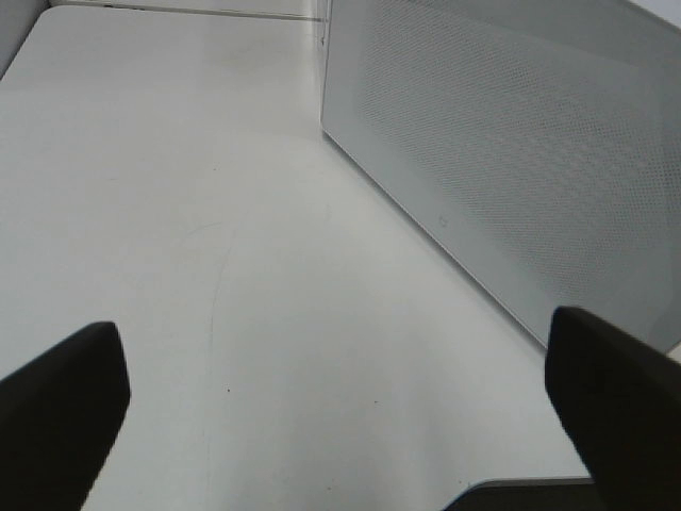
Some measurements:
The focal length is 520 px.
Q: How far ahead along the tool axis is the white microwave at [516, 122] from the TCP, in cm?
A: 23.2 cm
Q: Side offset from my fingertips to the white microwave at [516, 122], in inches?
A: Right by 4.5 in
